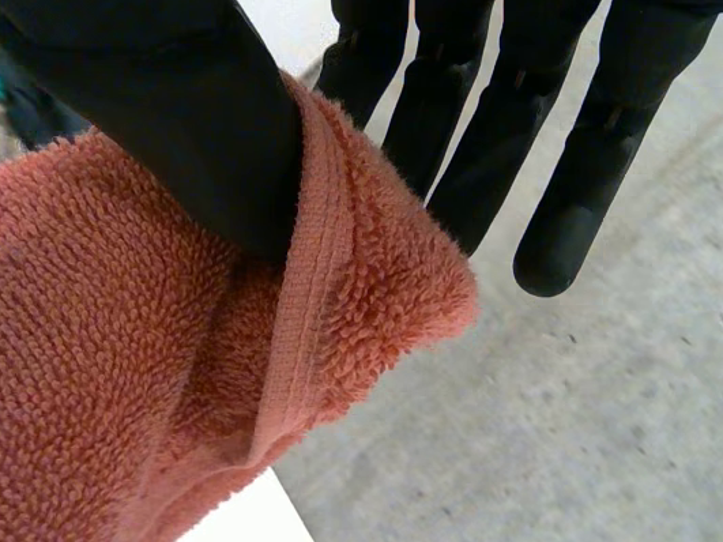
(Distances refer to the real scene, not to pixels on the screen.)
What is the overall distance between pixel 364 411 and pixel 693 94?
24.04 inches

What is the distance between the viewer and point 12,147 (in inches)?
21.07

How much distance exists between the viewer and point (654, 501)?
1.864 ft

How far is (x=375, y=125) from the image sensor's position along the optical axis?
2.876 ft

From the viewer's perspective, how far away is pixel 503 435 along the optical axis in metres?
0.652

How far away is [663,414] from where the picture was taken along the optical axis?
1.938 ft

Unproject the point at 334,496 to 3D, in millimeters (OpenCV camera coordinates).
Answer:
(-36, 301, 712)

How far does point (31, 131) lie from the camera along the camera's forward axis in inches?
21.40

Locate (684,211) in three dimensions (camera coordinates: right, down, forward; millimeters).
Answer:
(402, -74, 651)

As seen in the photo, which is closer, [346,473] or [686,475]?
[686,475]

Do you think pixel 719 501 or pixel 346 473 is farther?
pixel 346 473

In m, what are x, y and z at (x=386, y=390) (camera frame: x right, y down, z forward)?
(0.034, 0.162, 0.729)

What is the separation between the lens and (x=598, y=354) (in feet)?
2.095

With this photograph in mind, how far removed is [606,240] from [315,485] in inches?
19.88

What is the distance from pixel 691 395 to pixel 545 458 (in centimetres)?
17.8

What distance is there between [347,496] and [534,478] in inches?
9.56

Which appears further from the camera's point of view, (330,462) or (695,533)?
(330,462)

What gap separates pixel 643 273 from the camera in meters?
0.647

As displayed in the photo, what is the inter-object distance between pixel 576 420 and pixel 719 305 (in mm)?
212

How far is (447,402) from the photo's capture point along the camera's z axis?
693 millimetres

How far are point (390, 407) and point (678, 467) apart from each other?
1.135ft
